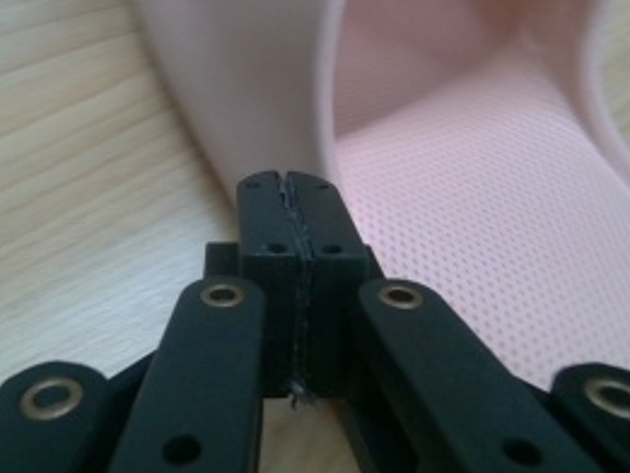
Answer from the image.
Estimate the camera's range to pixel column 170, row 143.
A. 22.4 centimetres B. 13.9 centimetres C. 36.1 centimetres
B.
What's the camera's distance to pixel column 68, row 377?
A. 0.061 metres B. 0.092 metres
A.
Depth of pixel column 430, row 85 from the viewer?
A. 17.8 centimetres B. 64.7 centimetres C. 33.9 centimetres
A.
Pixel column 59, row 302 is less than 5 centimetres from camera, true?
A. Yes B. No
B.
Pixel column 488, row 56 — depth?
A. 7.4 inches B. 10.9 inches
A.
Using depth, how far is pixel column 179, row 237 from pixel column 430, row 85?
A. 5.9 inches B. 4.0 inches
B.
